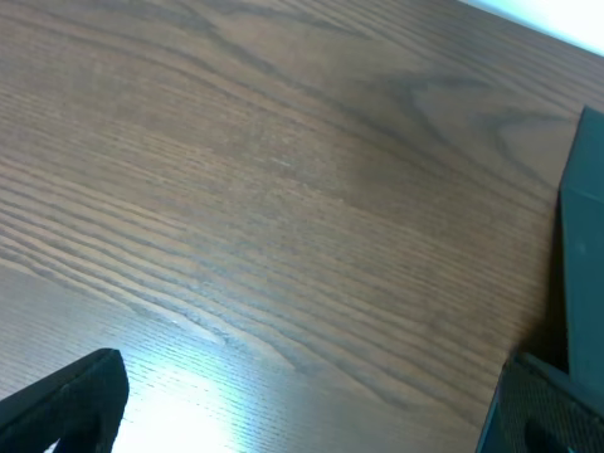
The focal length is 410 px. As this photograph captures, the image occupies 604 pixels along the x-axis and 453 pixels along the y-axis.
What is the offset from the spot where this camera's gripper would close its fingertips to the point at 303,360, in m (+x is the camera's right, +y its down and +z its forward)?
(0.001, 0.074, 0.233)

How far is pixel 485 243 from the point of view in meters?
0.344

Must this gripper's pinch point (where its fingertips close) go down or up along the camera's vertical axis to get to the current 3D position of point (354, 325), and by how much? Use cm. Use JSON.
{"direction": "down", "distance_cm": 4.7}

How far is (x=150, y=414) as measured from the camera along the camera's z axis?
0.320m

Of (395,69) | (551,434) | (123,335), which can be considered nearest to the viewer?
(551,434)

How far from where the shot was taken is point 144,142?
13.43 inches

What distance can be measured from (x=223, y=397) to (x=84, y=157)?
224 mm

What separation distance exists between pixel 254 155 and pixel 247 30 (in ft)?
0.365

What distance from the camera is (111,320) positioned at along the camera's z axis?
0.326 m

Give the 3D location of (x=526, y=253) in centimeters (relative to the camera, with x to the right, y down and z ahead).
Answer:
(19.2, 2.3, 34.5)

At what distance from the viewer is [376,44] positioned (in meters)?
0.358

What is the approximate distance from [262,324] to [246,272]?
0.143 ft

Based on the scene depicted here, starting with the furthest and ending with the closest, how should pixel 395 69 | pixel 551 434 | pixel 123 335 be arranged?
1. pixel 395 69
2. pixel 123 335
3. pixel 551 434

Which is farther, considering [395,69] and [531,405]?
[395,69]

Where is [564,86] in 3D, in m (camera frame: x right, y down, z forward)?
(0.237, -0.127, 0.362)

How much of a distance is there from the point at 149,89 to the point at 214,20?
0.272 ft

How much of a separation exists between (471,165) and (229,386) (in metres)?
0.273

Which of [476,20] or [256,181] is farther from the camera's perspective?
[476,20]

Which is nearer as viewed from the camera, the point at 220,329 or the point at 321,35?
the point at 220,329

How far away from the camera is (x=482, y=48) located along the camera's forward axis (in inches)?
14.26

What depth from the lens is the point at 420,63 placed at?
35.8 cm

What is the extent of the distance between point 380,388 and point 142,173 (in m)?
0.262

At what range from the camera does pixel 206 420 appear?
321 mm

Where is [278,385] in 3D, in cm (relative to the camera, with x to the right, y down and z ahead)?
(-1.9, 12.7, 32.6)

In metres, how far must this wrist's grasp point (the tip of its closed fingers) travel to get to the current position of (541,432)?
0.050

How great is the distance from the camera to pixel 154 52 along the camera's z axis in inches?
13.75

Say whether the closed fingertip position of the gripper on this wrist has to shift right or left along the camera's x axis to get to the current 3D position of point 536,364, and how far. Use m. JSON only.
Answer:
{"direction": "right", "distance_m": 0.047}
